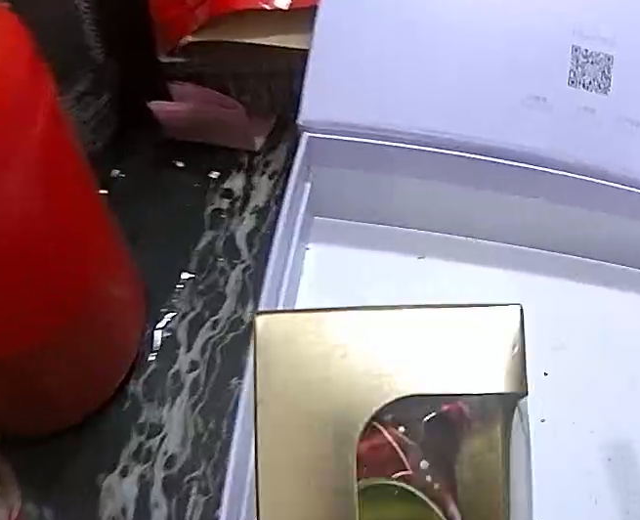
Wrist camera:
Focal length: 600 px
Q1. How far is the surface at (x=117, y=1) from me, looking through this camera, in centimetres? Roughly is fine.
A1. 23 centimetres

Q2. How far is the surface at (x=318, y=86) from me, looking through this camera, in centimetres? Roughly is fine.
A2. 23 centimetres

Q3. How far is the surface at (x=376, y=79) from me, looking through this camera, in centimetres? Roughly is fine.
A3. 23 centimetres

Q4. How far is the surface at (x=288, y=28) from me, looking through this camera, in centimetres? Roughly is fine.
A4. 24 centimetres

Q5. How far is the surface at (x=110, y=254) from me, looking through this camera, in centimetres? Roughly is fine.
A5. 21 centimetres

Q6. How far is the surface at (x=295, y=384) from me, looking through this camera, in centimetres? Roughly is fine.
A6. 9 centimetres

